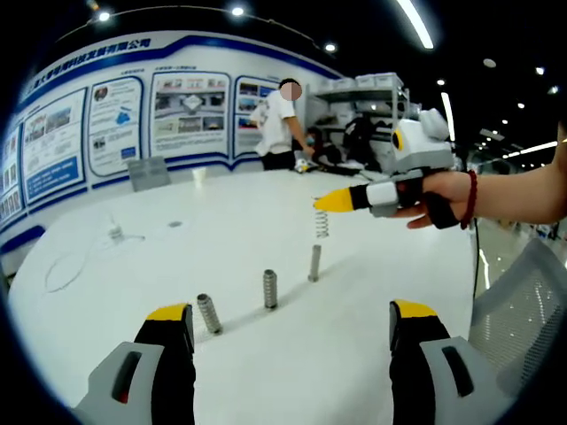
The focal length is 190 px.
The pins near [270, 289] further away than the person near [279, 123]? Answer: no
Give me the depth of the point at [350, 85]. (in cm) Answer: Estimated at 205.2 cm.
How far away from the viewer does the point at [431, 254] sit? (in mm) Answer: Close to 320 mm.
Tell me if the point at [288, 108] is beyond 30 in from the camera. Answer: yes
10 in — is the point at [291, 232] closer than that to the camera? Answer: no
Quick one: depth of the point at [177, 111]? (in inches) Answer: Approximately 61.2 in.
